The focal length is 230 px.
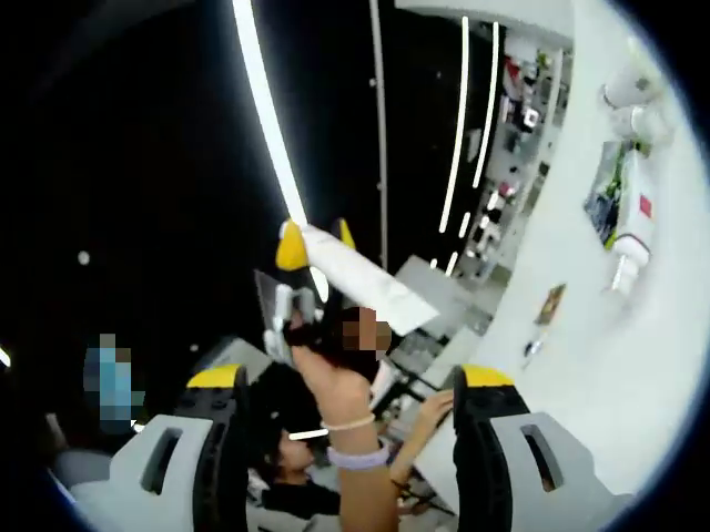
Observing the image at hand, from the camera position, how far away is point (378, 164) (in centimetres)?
302.5

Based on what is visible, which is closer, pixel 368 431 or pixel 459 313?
pixel 368 431

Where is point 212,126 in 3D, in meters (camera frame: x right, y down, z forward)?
(-1.090, -1.087, 1.363)

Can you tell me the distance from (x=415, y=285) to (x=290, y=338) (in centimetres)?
474.7

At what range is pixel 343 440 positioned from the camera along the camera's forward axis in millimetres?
188

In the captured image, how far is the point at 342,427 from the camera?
19.1cm

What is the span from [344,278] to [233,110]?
196.8 centimetres

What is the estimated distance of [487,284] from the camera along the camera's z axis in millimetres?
3312

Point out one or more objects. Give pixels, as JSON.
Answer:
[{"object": "white table", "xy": [577, 344]}, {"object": "dark green packet", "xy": [608, 183]}, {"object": "pale bottle", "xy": [635, 89]}, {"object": "white bottle", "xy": [636, 208]}]

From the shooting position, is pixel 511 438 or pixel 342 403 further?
pixel 342 403

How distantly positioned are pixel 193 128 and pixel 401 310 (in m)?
1.963

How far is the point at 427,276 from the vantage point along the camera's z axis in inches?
185.75

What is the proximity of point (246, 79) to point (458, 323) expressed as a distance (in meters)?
4.642

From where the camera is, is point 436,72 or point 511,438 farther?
point 436,72

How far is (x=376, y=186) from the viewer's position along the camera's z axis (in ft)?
10.707

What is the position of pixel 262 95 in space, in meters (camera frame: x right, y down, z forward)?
(-0.663, -1.258, 1.313)

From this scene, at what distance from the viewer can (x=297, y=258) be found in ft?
0.709

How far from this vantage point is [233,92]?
128.5 cm
